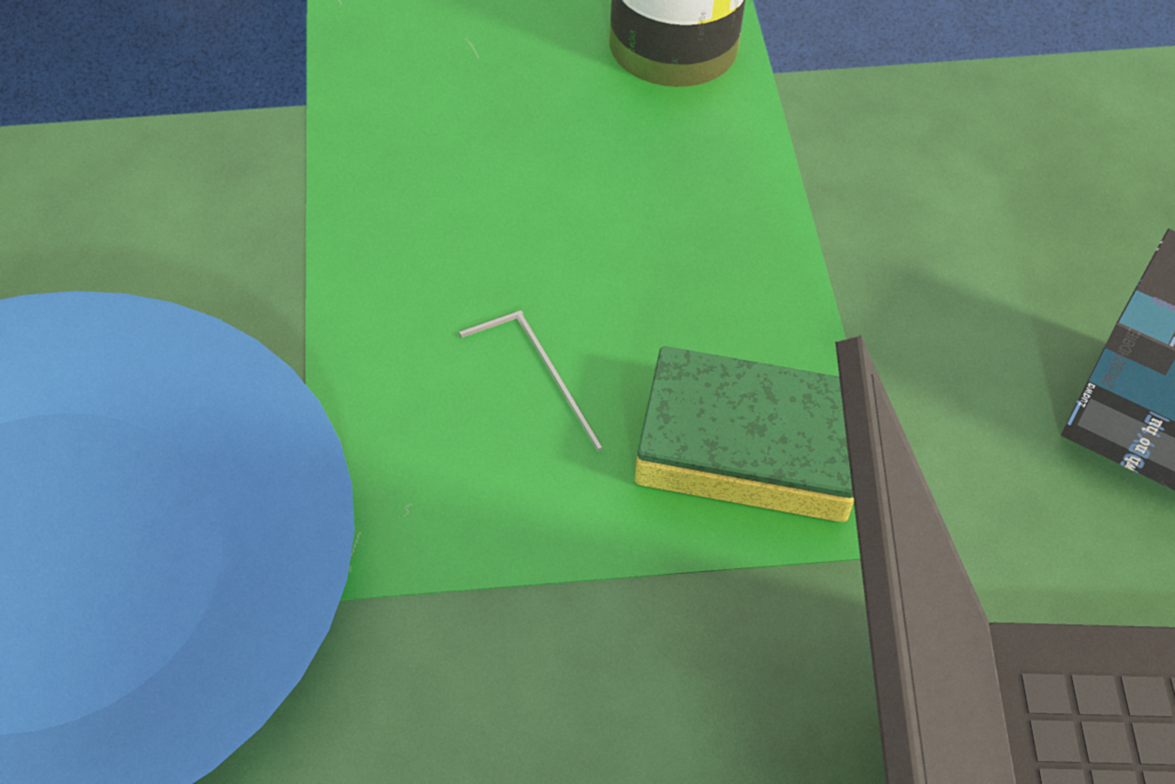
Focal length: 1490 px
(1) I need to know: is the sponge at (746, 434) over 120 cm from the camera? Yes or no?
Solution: no
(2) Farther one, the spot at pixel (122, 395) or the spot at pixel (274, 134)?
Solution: the spot at pixel (274, 134)
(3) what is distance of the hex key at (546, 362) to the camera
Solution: 66.0 cm
